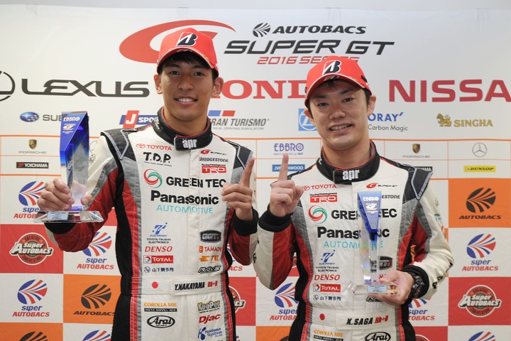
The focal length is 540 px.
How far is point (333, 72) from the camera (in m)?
1.355
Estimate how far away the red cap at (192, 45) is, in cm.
147.0
